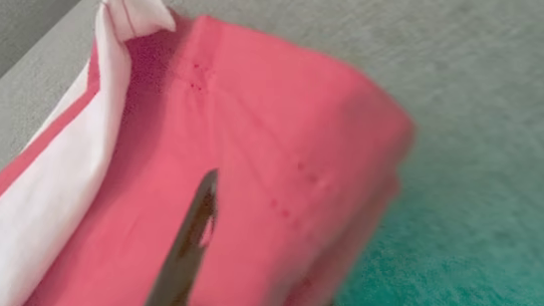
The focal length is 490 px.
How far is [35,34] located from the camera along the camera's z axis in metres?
0.375

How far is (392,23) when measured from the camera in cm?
12.0

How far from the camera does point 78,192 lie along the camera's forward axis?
12.7cm

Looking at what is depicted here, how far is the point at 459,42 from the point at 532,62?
1.5 centimetres

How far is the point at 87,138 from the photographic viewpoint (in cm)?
13.4

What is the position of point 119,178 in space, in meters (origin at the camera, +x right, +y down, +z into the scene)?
(-0.042, 0.007, 0.133)

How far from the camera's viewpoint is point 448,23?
11.3 centimetres

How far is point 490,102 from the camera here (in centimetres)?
10.3

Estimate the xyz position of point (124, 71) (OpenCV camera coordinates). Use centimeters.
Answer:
(-4.3, -2.4, 13.9)

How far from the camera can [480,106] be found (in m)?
0.104

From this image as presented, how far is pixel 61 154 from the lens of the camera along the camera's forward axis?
13.4cm

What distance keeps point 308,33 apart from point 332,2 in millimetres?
10

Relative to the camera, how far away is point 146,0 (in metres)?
0.143

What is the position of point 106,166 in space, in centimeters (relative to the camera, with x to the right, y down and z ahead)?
(-4.5, 0.4, 13.2)
